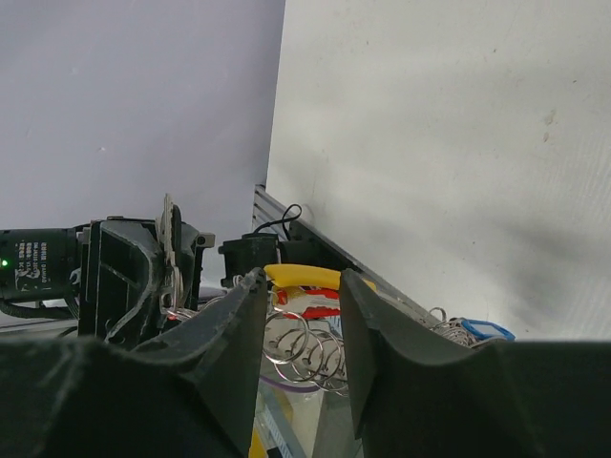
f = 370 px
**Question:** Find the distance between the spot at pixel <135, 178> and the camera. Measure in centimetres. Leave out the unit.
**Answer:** 72.1

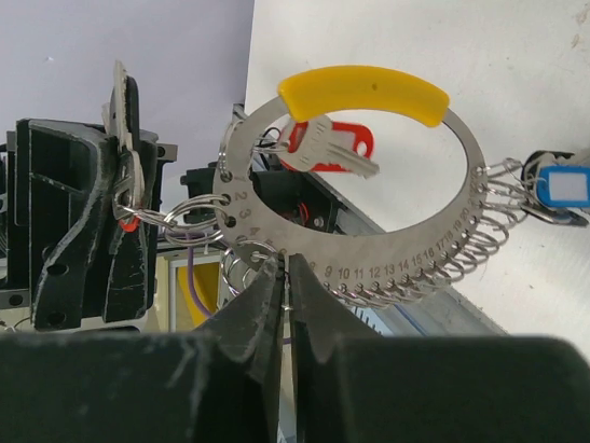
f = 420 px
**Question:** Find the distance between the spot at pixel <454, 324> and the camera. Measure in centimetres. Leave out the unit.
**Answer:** 34.8

